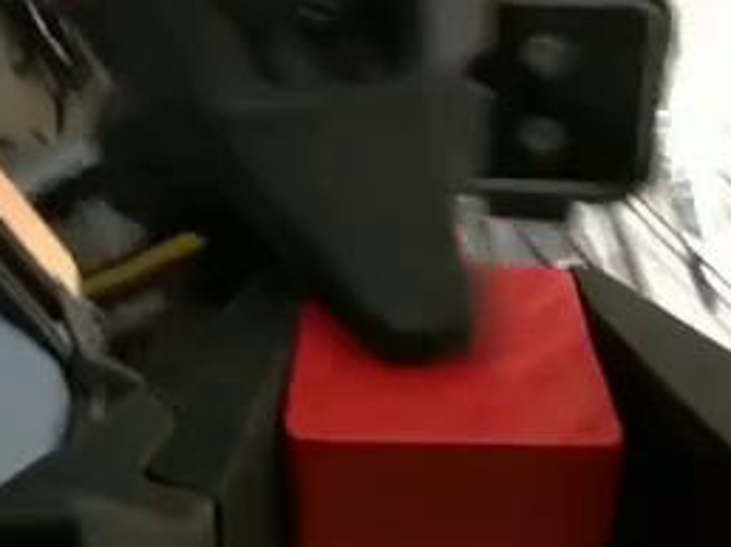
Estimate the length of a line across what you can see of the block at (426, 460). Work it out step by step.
Actual size ≈ 2.8 cm
Edge pixels: (287, 460), (621, 460)
Size in pixels = 621 - 287 = 334 px
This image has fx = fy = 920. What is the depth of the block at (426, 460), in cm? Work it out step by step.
Distance = focal length · actual size / size in pixels = 920 · 2.8 / 334 = 7.7 cm
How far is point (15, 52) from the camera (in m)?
3.571
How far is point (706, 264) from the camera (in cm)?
453.2
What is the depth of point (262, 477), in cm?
7.4
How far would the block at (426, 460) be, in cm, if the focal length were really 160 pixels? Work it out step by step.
Distance = focal length · actual size / size in pixels = 160 · 2.8 / 334 = 1.3 cm
